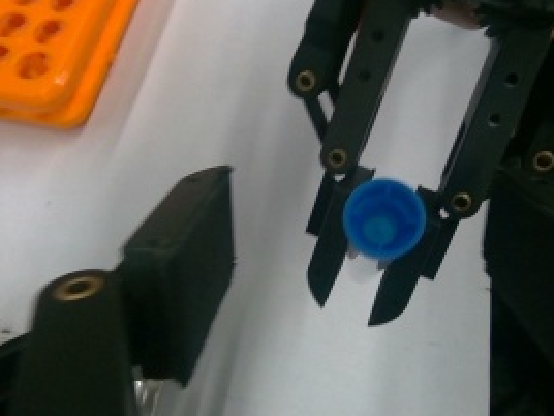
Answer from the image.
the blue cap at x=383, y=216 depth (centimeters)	9.7
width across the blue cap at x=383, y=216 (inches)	0.7
